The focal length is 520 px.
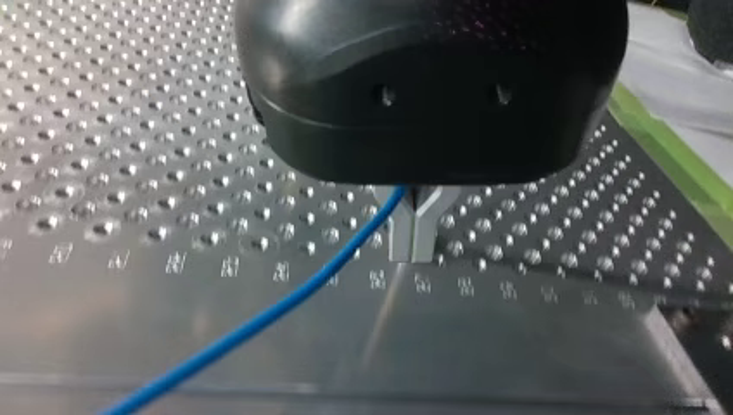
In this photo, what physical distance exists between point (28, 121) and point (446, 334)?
21.6 cm

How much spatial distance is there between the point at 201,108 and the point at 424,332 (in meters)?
0.18

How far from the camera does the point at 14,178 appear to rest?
21.7 centimetres

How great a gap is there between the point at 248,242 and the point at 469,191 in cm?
12.8

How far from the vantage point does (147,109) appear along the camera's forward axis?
0.908 ft

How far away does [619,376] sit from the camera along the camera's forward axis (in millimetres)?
209

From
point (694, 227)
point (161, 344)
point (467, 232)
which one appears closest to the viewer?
point (161, 344)

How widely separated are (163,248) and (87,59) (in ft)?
0.53

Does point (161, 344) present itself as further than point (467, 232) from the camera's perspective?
No

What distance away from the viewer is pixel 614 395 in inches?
7.92

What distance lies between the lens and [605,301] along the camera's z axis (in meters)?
0.24

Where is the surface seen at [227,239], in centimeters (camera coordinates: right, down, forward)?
(-6.0, 0.6, 21.8)

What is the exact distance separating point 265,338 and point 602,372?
0.13m

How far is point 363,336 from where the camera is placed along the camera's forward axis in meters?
0.20

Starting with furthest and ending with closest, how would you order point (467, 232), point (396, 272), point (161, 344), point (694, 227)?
point (694, 227) > point (467, 232) > point (396, 272) > point (161, 344)

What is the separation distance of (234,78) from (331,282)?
0.17 metres

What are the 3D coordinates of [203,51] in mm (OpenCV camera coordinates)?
(-110, -112, 342)

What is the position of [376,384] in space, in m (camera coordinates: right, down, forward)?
(0.001, 0.055, 0.181)

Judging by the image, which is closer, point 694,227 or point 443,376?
point 443,376

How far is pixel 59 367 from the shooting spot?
16.0 cm

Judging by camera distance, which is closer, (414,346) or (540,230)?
(414,346)

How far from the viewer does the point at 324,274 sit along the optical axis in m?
0.21

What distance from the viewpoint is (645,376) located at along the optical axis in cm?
21.2
